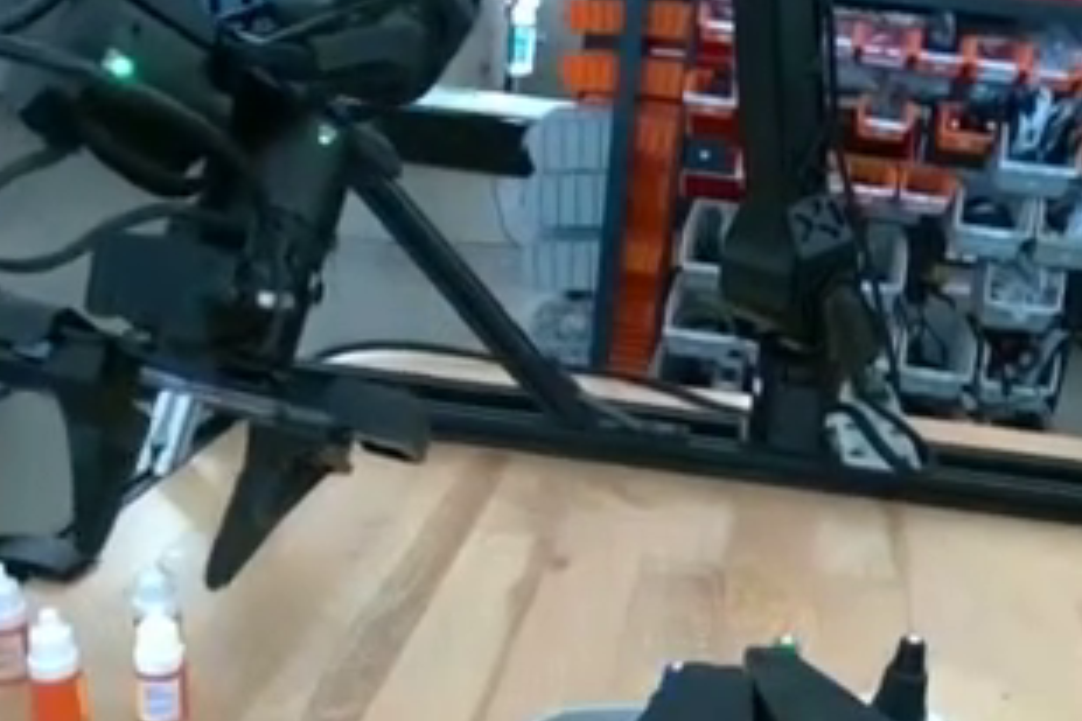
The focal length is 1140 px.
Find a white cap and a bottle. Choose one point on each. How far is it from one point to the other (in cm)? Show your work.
White cap: pixel (54, 659), depth ≈ 41.4 cm
Bottle: pixel (1, 600), depth ≈ 44.1 cm
Offset in the image plane ≈ 3.9 cm
Depth offset = 44.1 − 41.4 = 2.7 cm
Straight-line distance = √(offset in the image plane² + depth offset²) = √(3.9² + 2.7²) = 4.7 cm
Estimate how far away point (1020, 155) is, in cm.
213.2
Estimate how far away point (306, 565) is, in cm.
56.8
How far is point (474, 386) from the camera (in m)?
0.79
